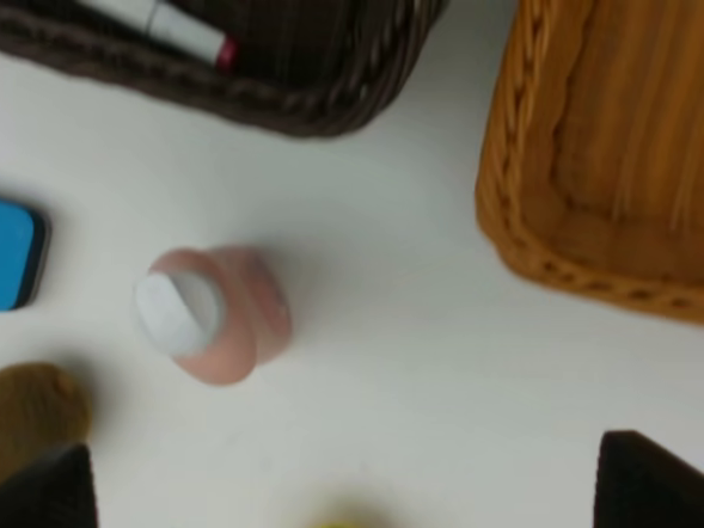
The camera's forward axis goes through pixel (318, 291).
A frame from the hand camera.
What would the camera-frame (x right, y up, z backward) coordinates of the bottle be, in centimeters, if you shifted the origin to the gripper's fingertips?
Answer:
(-3.2, 1.6, -13.2)
